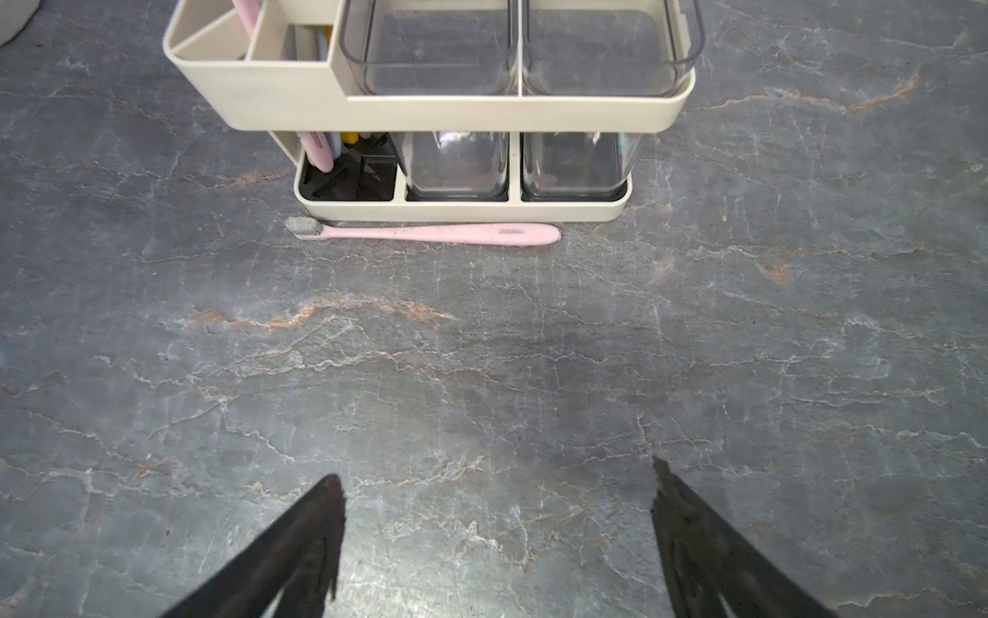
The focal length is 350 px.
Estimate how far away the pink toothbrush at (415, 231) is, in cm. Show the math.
True span ≈ 18.4 cm
Edges: (286, 228), (560, 235)
Span in pixels = √((560 - 286)² + (235 - 228)²) = 274 px
Distance from the camera = focal length × true span / span in pixels = 350 × 18.4 / 274 = 23.5 cm
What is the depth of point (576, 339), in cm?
22.3
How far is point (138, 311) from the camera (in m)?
0.231
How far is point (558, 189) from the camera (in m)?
0.229
